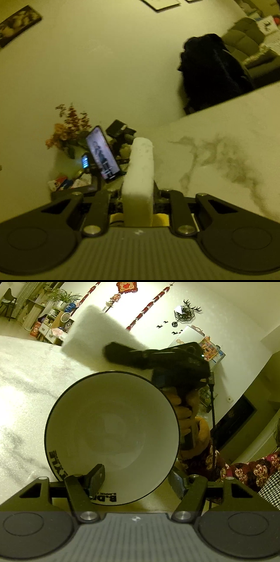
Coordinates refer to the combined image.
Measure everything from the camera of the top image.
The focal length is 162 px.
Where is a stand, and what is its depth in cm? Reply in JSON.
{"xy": [118, 128], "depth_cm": 67.2}
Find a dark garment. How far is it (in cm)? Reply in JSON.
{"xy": [211, 73], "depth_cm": 81.0}
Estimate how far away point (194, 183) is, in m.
0.247
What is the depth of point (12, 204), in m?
0.645
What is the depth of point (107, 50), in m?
0.919
